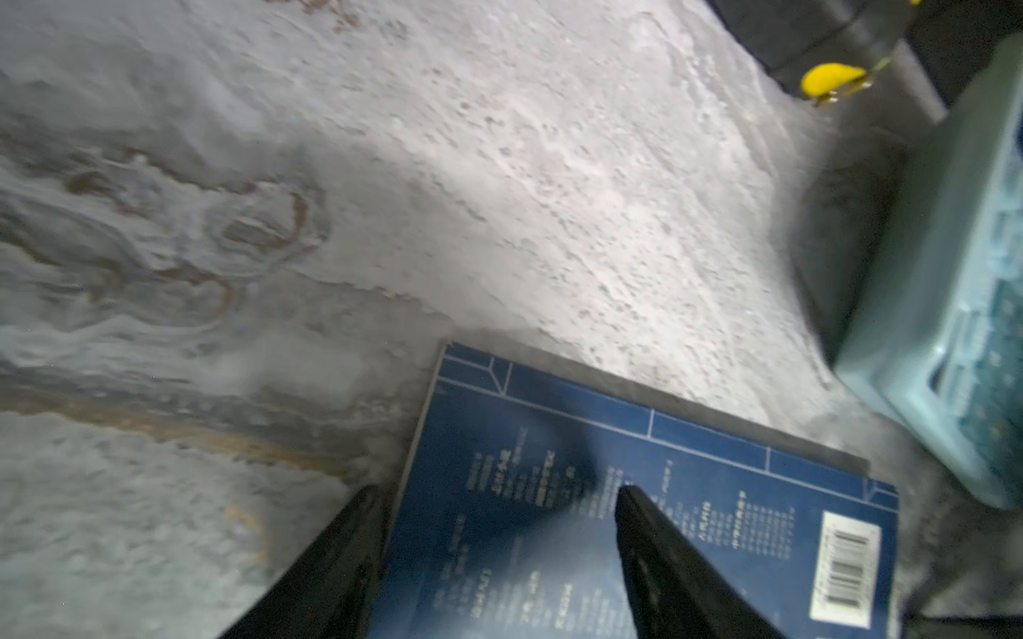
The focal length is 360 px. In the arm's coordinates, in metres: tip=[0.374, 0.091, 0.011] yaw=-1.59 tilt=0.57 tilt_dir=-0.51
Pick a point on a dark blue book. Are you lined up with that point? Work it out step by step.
Dark blue book: at (552, 422)
Spot straight below the gripper: (507, 512)
Error right in the picture: about 0.013 m
Error up in the picture: about 0.021 m
Picture right, in the arm's axes = (cos(yaw), sin(yaw)) = (cos(-1.59), sin(-1.59)) = (-0.019, -1.000)
Picture up, in the arm's axes = (-sin(yaw), cos(yaw)) = (1.000, -0.019)
Move = error right * picture right + error up * picture up = 0.013 * (-0.019, -1.000) + 0.021 * (1.000, -0.019) = (0.021, -0.013) m
Target = tip + move = (0.374, 0.091) + (0.021, -0.013) = (0.395, 0.078) m
Length of the move = sqrt(0.021^2 + (-0.013)^2) = 0.025 m
Lined up (within 0.02 m)? 0.025 >= 0.02, so no
